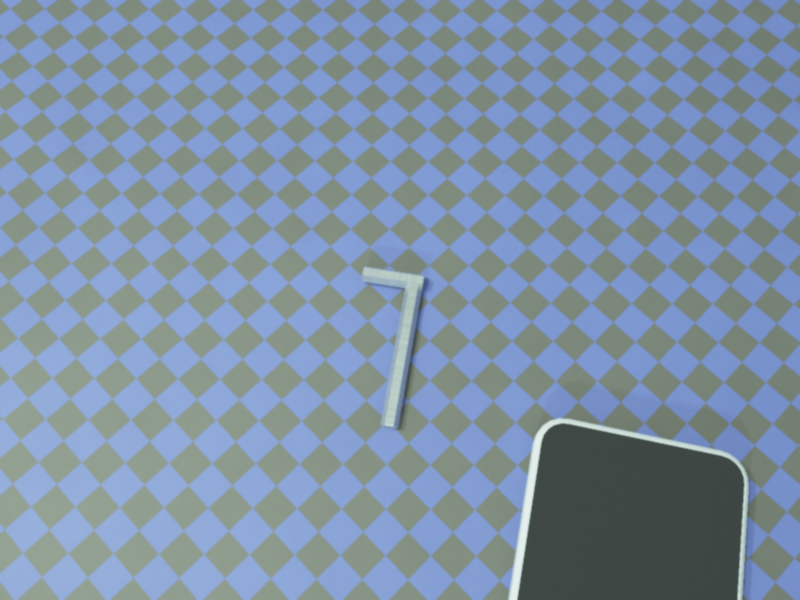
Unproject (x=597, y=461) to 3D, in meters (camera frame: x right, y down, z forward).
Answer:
(0.070, 0.057, 0.291)

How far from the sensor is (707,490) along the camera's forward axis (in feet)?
0.94

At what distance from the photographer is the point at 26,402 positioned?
308 mm

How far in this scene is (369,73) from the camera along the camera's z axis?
14.24 inches

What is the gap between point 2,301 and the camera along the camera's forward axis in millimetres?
323

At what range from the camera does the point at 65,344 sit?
0.32 m

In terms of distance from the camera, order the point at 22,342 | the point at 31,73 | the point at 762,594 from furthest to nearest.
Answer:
the point at 31,73
the point at 22,342
the point at 762,594

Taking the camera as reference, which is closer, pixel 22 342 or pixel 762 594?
pixel 762 594

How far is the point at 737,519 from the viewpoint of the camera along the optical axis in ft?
0.93

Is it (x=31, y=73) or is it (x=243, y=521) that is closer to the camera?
(x=243, y=521)

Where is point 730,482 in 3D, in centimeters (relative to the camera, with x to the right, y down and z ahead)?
(11.6, 6.4, 28.8)

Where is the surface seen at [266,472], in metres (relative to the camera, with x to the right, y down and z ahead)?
(-0.048, 0.062, 0.298)

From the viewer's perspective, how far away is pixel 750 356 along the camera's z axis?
1.030 ft

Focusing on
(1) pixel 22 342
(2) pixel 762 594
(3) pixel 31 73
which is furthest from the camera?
(3) pixel 31 73

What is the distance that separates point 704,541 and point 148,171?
10.13 inches

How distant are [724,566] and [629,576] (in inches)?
1.28

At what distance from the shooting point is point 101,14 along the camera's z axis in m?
0.37

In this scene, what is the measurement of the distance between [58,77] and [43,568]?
20.7 centimetres

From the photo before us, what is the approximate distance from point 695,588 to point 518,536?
6.0 centimetres

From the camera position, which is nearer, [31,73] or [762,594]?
[762,594]

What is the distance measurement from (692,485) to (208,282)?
196 mm

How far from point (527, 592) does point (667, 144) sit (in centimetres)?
19.3

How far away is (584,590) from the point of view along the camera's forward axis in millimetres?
275
